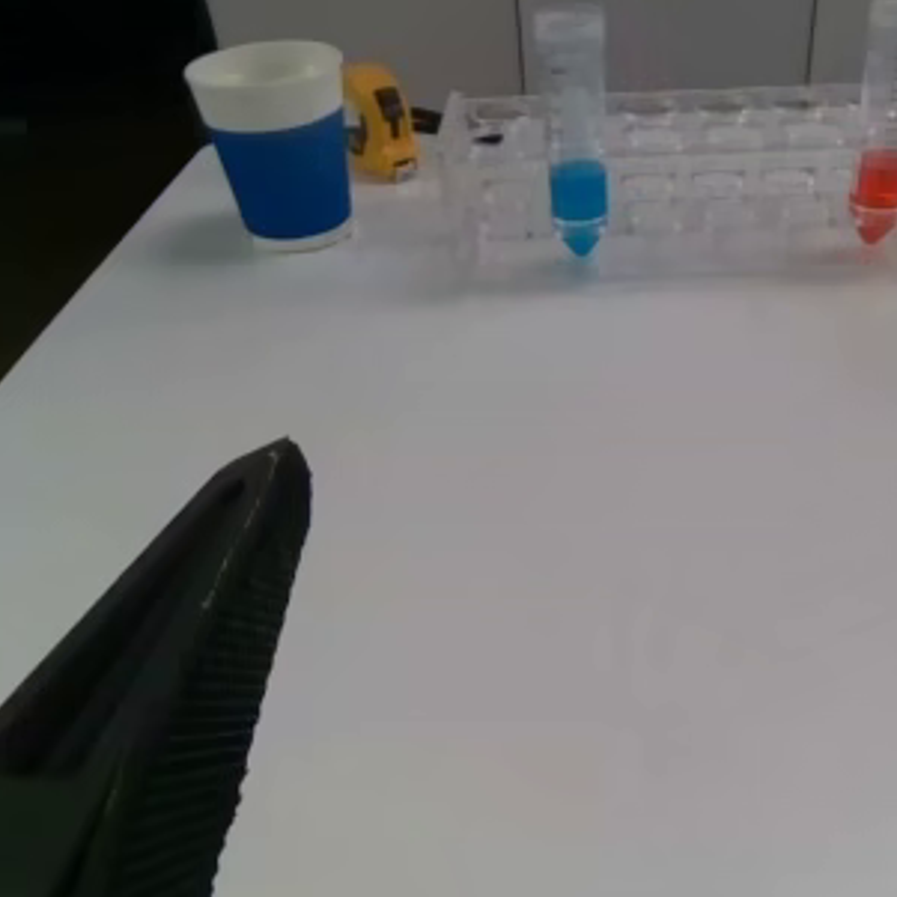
Q: If a printed copy of the photo were rotated by 180 degrees once, where would the blue-banded paper cup be, right or left?
[1] left [2] right
A: 2
Q: Pushing the blue-banded paper cup rightward: does that bring it nearer the image centre?
[1] no [2] yes
A: 2
